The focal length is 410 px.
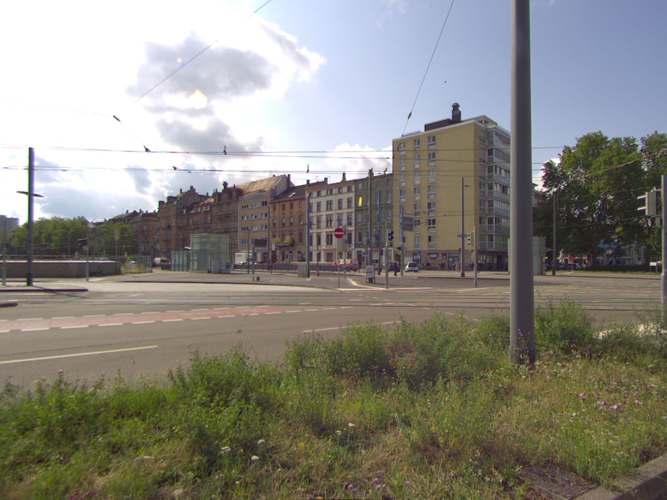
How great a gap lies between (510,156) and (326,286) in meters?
16.5

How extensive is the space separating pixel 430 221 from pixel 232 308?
60338 mm

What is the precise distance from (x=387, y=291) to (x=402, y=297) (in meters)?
3.12

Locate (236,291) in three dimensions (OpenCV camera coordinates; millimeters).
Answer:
(-4397, 1813, 18819)

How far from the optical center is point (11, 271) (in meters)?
34.5

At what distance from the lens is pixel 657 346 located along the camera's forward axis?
20.6ft

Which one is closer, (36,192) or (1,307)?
(1,307)

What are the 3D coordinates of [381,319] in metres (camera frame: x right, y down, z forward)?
(1.20, 1.69, 10.30)

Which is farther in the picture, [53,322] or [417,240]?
[417,240]

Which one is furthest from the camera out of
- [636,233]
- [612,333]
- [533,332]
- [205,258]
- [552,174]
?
[552,174]

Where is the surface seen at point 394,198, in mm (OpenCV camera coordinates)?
(11133, -8856, 73874)

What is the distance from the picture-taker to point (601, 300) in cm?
1496

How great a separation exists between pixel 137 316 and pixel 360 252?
5966 centimetres

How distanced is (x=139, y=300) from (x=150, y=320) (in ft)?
17.5

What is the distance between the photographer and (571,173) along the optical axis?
61.3 metres

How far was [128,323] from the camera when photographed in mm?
9555

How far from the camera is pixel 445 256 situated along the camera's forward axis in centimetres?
6704

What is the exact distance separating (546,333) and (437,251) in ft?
206

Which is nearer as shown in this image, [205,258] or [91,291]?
[91,291]

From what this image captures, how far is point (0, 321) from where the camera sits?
946 centimetres

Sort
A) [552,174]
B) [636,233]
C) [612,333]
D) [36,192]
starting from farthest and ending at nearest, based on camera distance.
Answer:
[552,174] → [636,233] → [36,192] → [612,333]

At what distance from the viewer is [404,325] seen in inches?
373

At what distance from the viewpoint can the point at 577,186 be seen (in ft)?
195
